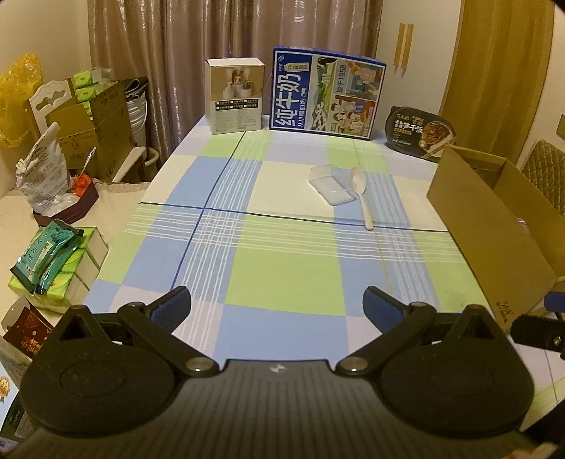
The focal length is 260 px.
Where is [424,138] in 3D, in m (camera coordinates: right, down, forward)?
(0.394, -0.231, 0.603)

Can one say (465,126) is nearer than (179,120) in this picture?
Yes

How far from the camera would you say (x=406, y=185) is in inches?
20.65

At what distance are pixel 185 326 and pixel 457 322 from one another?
0.28m

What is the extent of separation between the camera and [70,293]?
1.560ft

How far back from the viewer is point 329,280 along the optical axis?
0.34m

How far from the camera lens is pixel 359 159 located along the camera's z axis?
0.59 meters

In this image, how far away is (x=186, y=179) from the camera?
1.596 ft

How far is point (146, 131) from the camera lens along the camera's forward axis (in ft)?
4.81

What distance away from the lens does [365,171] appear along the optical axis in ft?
1.81

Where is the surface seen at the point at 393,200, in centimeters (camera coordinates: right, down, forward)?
(22.6, -4.8, 48.1)

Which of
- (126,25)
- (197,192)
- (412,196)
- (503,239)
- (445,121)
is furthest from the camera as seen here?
(126,25)

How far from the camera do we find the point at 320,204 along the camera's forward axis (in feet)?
1.49

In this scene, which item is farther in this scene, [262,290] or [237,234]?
[237,234]

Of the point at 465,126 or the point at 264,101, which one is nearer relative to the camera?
the point at 264,101

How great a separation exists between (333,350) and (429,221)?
1.058ft

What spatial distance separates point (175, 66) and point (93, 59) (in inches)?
25.82

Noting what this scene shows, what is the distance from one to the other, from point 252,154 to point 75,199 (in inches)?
27.92

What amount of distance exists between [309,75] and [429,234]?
1.472 ft

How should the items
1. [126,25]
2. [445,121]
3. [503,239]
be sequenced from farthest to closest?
[126,25] > [445,121] > [503,239]

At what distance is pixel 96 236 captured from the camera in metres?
0.62

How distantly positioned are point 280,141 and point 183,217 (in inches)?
13.09

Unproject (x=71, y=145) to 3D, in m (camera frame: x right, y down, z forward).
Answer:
(-0.873, -0.337, 0.822)
